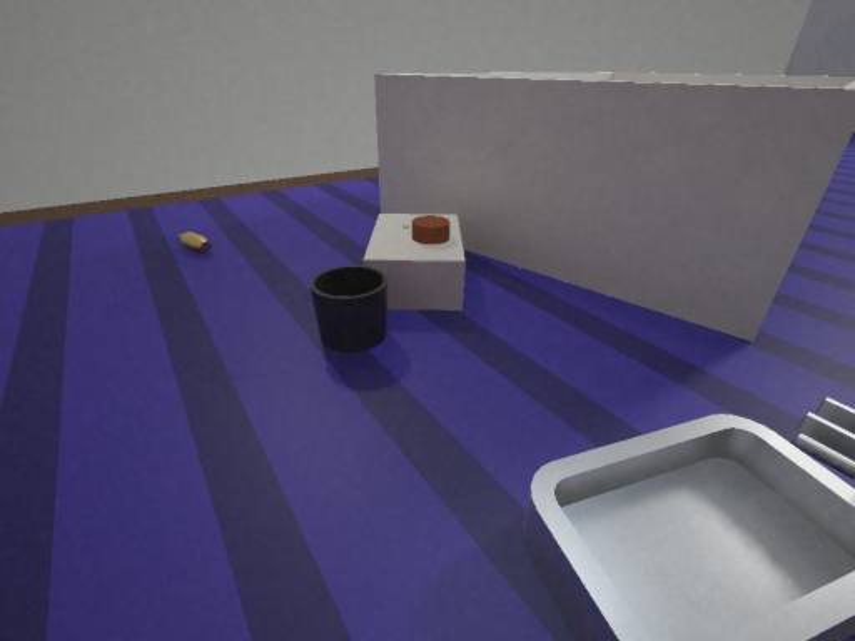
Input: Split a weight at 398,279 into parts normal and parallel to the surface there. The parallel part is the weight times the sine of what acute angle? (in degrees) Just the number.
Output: 90
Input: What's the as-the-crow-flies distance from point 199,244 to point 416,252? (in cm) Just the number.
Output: 15.7
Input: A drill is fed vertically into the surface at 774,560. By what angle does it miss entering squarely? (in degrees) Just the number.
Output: 0
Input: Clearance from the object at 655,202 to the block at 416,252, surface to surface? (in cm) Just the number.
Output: 1.3
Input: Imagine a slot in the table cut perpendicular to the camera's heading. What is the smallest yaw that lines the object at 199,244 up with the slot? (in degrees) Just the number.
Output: 35
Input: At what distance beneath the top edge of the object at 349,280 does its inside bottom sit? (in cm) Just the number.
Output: 2.3
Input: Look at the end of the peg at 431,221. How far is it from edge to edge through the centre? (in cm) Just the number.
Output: 2.1
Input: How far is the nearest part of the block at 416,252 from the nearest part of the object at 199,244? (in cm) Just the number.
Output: 11.3
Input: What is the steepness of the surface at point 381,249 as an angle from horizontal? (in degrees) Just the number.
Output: 0
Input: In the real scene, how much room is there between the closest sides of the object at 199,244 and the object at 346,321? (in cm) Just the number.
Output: 13.1
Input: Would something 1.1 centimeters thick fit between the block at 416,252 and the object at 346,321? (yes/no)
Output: no
